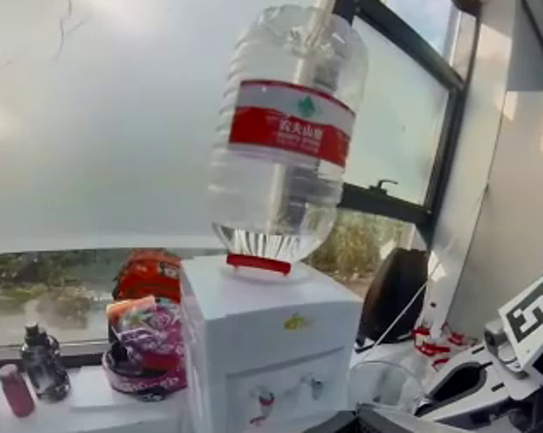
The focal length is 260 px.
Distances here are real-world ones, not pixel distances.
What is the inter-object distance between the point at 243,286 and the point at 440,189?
1.418 metres

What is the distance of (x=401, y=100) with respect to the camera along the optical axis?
1199 millimetres

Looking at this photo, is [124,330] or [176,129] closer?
[124,330]

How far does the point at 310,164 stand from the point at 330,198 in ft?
0.260

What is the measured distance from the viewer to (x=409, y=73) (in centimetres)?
118.4

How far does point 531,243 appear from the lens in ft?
2.711

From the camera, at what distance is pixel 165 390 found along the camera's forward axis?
0.675 metres

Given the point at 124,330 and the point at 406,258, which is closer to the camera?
the point at 124,330

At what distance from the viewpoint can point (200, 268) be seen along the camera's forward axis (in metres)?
0.522

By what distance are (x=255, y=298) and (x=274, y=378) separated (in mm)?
173

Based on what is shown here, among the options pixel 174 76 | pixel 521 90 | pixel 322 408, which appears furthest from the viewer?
pixel 521 90

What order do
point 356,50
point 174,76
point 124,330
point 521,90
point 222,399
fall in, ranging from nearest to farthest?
point 222,399
point 356,50
point 124,330
point 174,76
point 521,90

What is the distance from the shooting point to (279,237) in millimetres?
438

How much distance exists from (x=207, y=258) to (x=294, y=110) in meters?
0.354

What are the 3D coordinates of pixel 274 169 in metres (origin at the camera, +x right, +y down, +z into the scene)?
(0.003, -0.072, 0.413)

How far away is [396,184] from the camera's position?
4.226 ft

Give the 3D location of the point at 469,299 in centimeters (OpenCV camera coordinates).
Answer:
(105.9, 42.4, 106.9)

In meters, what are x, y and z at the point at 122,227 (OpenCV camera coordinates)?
(-0.512, 0.022, 0.903)

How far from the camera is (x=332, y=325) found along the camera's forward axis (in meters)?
0.437

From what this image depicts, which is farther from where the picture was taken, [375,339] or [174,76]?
[375,339]

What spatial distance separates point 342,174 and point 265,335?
1.019ft

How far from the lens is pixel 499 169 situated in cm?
104.8

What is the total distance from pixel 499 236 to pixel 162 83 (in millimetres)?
1604
